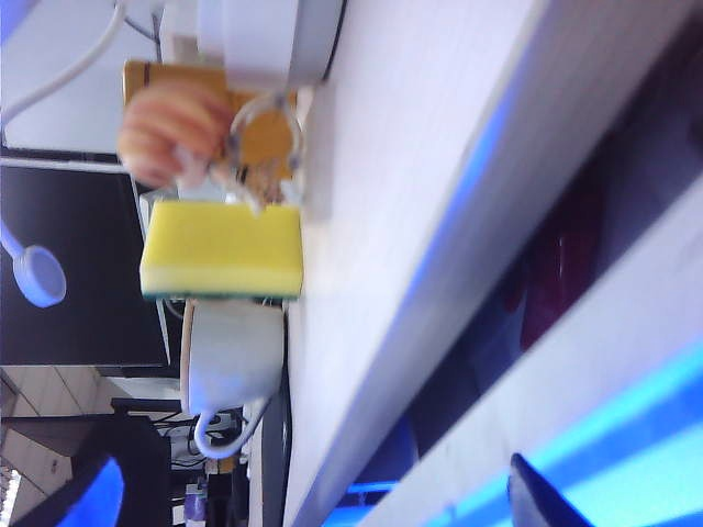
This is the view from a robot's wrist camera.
Q1. I'd like to know the distance between the point at column 181, row 283 and the point at column 215, row 214. (in centimetres) Reply in plain English.
A1. The segment joining the point at column 181, row 283 and the point at column 215, row 214 has a length of 5.5cm.

Q2. What depth does the camera see the point at column 215, row 214 at? (in centimetres) Reply in plain English.
A2. Measured from the camera, the point at column 215, row 214 is 34.4cm away.

Q3. Say whether the point at column 446, row 26 sits closer to the lens than the point at column 181, row 283 does. True or false?
A3. true

Q4. What's the z-distance of the point at column 313, row 495 from the camera? (in centimetres) Reply in plain English.
A4. Along the camera's viewing axis, the point at column 313, row 495 is 29.5cm out.

Q5. what is distance of the point at column 143, row 101 to the camera
(in centimetres) Reply in plain English.
A5. The camera is separated from the point at column 143, row 101 by 22.6cm.

